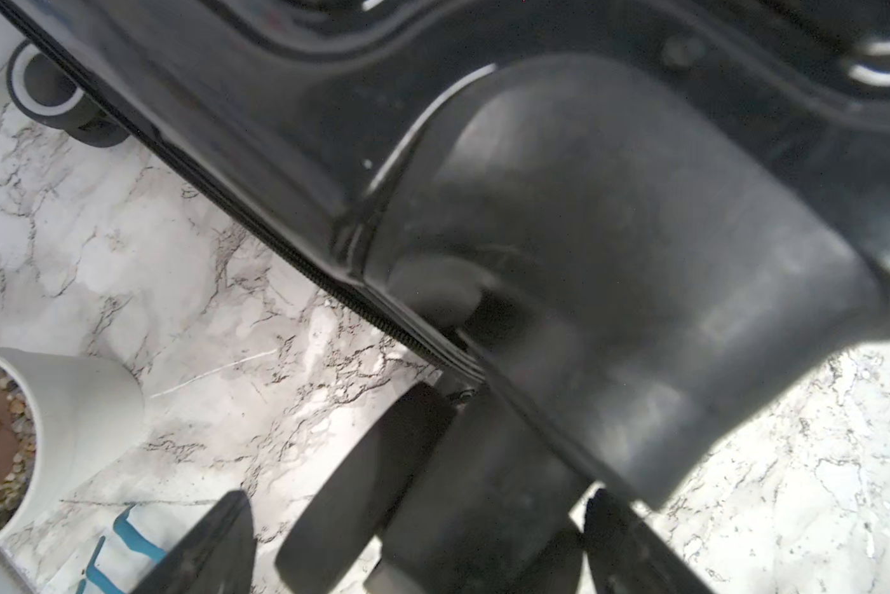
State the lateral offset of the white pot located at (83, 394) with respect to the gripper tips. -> 7.0 inches left.
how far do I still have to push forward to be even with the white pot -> 4.6 inches.
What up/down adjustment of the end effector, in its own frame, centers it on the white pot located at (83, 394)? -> 3.1 inches down.
